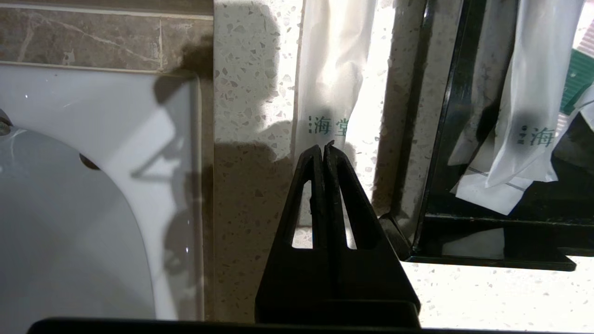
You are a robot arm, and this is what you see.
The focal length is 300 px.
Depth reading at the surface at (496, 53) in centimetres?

It's 16.1 centimeters away.

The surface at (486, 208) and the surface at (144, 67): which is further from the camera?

The surface at (144, 67), by depth.

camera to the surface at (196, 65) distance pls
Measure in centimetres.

40.5 centimeters or so.

